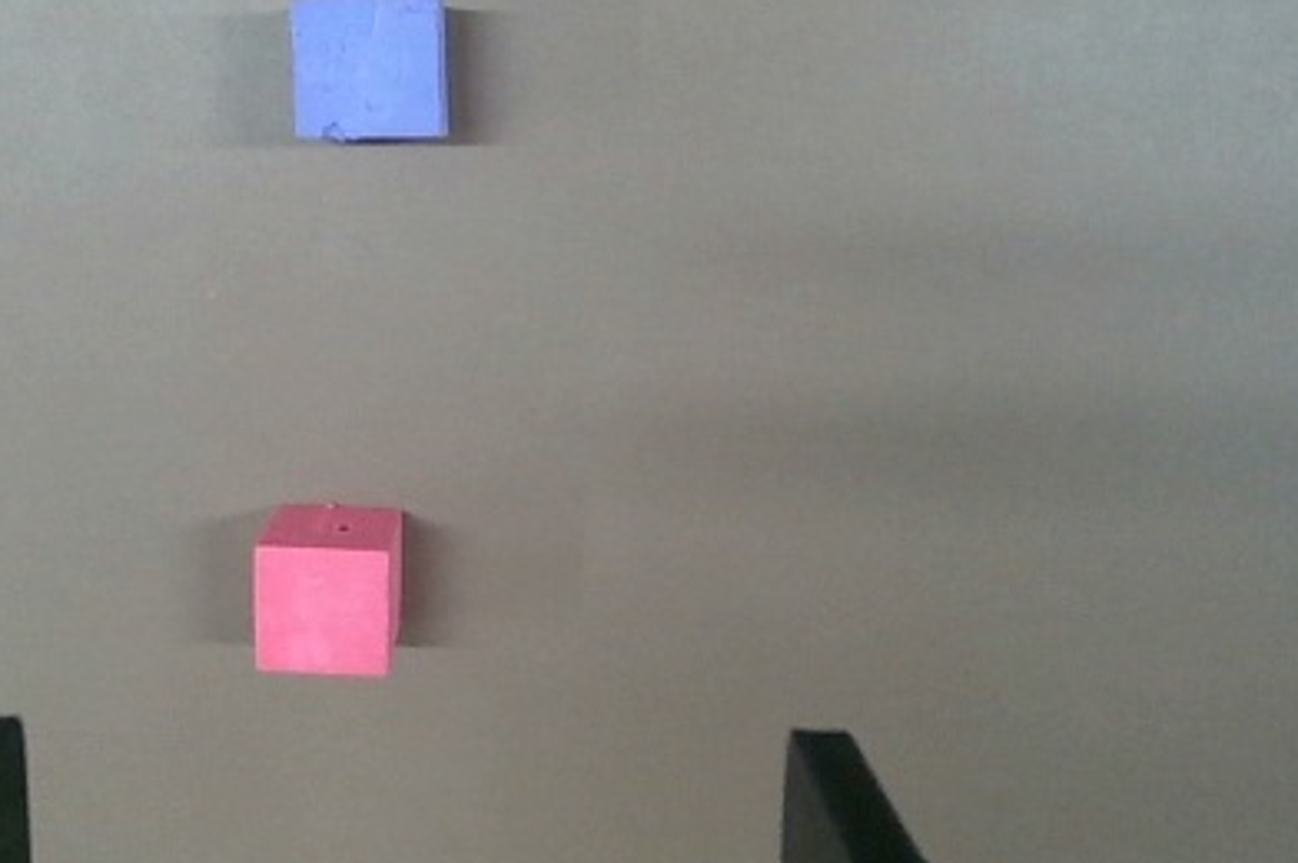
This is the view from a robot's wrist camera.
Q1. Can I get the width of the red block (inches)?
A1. 2.6 in

